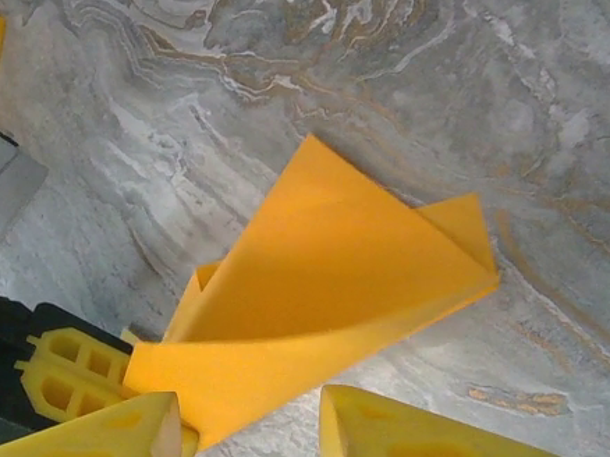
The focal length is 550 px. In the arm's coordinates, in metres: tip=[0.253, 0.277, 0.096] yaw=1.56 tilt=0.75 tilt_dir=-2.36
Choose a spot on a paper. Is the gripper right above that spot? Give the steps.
Paper: at (336, 270)
Going straight down, the gripper lands at: (392, 344)
Gap right in the image: about -0.017 m
Gap up in the image: about 0.021 m
Image right, in the arm's axes = (cos(yaw), sin(yaw)) = (cos(1.56), sin(1.56)) = (0.011, 1.000)
Image up, in the arm's axes = (-sin(yaw), cos(yaw)) = (-1.000, 0.011)
Move = gap right * image right + gap up * image up = -0.017 * (0.011, 1.000) + 0.021 * (-1.000, 0.011) = (-0.021, -0.017) m
New position = tip + move = (0.253, 0.277) + (-0.021, -0.017) = (0.232, 0.260) m
Length of the move = sqrt((-0.021)^2 + (-0.017)^2) = 0.027 m
Lined up (within 0.02 m)? 0.027 >= 0.02, so no
